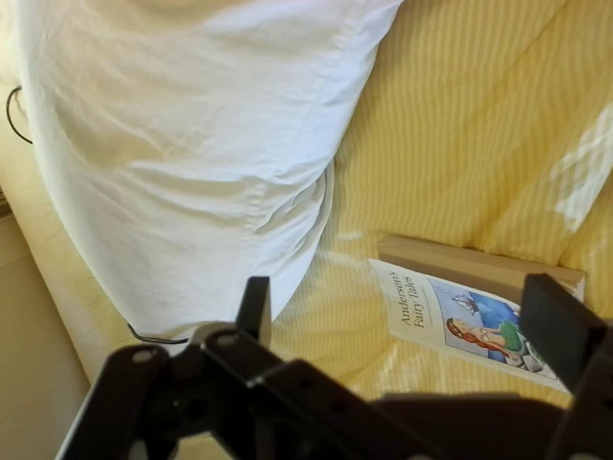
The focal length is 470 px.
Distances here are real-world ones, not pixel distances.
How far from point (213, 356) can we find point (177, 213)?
36.6 centimetres

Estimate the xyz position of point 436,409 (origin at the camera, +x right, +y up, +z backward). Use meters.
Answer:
(0.026, -0.036, -0.093)

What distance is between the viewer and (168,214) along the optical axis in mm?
457

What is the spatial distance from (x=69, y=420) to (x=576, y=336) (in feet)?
5.416

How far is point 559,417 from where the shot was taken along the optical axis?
9.0cm

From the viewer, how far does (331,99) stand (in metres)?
0.395

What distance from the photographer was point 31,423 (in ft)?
4.543

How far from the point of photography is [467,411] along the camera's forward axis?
0.092 meters

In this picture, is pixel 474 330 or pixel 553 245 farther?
pixel 474 330

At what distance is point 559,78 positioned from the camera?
336mm

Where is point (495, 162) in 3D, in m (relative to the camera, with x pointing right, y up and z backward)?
(0.162, 0.058, -0.400)

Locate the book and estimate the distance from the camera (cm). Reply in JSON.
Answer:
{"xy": [461, 319], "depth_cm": 46.8}

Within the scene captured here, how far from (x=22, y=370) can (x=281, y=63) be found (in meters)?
1.375

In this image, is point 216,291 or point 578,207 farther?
point 216,291

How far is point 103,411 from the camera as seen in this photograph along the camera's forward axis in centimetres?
9.0

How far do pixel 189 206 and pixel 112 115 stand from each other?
104mm

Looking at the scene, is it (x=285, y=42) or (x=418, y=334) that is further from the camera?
(x=418, y=334)

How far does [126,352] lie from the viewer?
0.107 m
